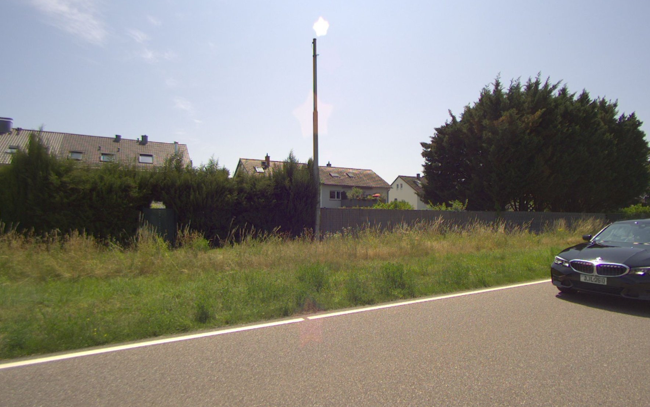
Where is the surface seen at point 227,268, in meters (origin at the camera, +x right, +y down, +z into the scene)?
(-2.24, 1.44, 8.33)

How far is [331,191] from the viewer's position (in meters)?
57.8

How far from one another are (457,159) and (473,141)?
6.17 feet

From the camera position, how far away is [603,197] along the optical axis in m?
33.7

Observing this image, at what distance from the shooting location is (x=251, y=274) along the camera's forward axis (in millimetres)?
7915

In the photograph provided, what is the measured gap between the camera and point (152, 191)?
15.4 metres

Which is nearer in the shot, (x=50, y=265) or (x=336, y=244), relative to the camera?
(x=50, y=265)

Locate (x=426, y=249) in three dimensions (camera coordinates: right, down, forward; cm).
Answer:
(346, 151, 1234)

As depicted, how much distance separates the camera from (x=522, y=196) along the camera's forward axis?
92.4ft

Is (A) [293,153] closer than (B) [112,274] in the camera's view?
No

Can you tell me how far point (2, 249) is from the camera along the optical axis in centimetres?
745

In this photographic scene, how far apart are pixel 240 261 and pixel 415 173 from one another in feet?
200

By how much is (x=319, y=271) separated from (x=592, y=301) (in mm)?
4887

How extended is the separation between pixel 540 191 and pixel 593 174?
4708mm

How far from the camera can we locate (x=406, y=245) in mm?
12494

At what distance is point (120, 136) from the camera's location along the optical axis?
43311 millimetres

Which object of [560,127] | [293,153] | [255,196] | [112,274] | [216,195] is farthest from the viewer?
[560,127]

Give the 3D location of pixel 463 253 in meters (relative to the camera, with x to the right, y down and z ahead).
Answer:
(4.67, 1.61, 12.20)

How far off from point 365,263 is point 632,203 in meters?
42.1

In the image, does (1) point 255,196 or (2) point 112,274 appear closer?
(2) point 112,274

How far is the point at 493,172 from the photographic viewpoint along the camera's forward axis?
25.0 metres

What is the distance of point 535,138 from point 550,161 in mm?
2053

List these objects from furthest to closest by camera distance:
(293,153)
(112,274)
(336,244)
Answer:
(293,153)
(336,244)
(112,274)
